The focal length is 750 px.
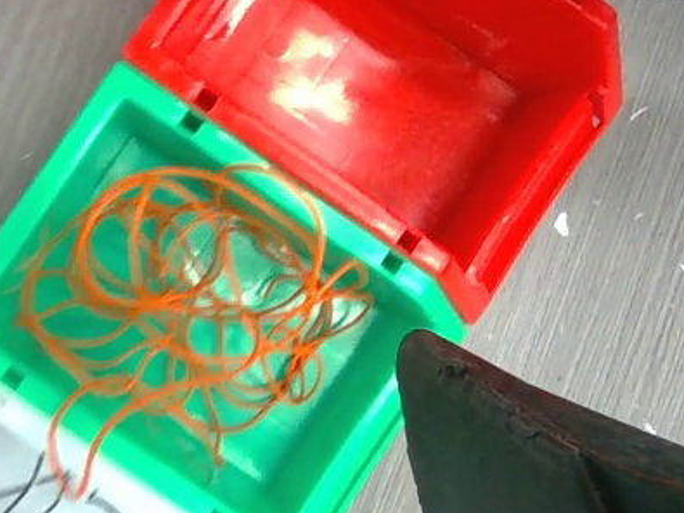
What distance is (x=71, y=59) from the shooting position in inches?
12.88

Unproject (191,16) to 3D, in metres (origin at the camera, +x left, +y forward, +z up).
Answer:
(0.057, 0.279, 0.092)

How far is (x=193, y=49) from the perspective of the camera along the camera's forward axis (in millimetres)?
335

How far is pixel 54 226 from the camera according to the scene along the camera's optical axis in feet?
0.914

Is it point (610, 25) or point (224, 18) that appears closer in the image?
point (610, 25)

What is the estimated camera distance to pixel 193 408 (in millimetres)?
337

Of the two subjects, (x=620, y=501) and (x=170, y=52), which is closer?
(x=620, y=501)

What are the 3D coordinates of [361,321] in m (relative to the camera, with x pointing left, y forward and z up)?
(-0.007, 0.353, -0.030)

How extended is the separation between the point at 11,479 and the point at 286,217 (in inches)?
6.81

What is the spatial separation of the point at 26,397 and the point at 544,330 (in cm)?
24.3

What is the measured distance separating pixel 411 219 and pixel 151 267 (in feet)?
0.403

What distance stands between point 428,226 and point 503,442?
26.2 centimetres

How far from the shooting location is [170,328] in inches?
13.04

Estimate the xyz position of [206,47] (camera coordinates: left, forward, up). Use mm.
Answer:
(62, 339, 96)

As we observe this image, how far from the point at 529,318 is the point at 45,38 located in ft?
0.859

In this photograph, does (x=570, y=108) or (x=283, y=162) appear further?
(x=570, y=108)

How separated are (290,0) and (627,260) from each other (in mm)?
202

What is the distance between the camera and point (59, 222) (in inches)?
11.21

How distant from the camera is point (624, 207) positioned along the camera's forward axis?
390 millimetres

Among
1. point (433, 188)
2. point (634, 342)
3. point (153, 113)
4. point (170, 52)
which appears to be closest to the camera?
point (153, 113)

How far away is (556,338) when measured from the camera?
38.2 centimetres

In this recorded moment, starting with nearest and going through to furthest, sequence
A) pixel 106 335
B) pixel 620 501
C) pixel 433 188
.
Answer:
pixel 620 501 < pixel 106 335 < pixel 433 188

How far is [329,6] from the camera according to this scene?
353 millimetres
